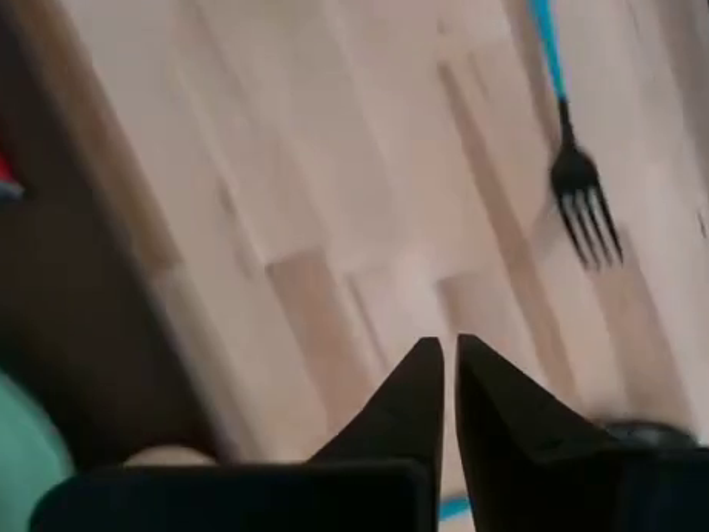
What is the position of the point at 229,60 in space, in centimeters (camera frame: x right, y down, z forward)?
(-6.7, -11.1, 27.8)

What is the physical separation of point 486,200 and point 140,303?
21.2 centimetres

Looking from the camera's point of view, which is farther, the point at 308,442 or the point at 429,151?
the point at 308,442

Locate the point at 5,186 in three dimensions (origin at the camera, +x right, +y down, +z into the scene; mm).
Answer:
(-199, -45, 304)

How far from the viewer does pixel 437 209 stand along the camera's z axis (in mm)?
279

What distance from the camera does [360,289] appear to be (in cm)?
29.4

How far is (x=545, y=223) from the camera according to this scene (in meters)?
0.272

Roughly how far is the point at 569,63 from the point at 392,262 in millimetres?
142

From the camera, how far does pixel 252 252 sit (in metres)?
0.299

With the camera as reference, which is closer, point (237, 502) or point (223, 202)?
point (237, 502)

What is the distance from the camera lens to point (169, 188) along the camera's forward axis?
0.298 metres

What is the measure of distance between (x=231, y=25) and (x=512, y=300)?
0.216m

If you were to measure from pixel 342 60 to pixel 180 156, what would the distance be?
0.105m

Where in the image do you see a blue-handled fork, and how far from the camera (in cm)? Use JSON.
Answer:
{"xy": [571, 162], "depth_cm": 26.1}

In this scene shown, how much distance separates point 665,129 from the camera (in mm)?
253

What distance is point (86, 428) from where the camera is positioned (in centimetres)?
33.1

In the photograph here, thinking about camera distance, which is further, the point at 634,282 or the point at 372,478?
the point at 634,282

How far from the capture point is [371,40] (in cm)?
26.6
